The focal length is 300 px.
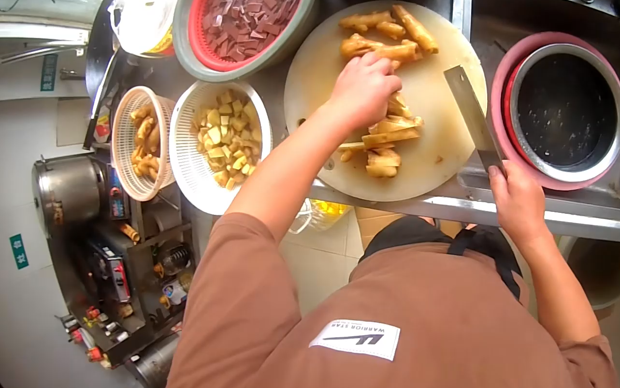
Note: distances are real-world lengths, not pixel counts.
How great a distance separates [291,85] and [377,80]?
0.202m

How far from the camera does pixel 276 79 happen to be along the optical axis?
21.52 inches

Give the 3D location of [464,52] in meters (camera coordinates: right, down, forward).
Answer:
(0.256, -0.246, 0.422)

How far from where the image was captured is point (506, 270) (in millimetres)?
469

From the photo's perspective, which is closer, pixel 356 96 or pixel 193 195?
pixel 356 96

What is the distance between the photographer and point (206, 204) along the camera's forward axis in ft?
2.016

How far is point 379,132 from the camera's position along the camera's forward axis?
476mm

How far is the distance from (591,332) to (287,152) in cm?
48.2

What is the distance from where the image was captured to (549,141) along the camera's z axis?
499mm

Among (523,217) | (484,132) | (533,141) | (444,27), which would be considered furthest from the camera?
(533,141)

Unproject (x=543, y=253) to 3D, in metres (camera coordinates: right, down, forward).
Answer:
(0.295, 0.082, 0.292)

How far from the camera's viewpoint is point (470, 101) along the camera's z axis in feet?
1.168

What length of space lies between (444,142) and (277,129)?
32.2 cm

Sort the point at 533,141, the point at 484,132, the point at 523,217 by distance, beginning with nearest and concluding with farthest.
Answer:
the point at 523,217 < the point at 484,132 < the point at 533,141

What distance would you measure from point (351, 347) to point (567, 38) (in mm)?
695

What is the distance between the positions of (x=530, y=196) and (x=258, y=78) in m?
0.502

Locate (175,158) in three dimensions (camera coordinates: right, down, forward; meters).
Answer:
(-0.309, -0.075, 0.625)

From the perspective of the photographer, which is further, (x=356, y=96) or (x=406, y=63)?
(x=406, y=63)

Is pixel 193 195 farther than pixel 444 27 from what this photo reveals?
Yes

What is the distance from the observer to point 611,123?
15.86 inches

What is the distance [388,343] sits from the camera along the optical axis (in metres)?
0.223

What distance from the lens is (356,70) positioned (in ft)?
1.340

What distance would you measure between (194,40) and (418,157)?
0.518 m
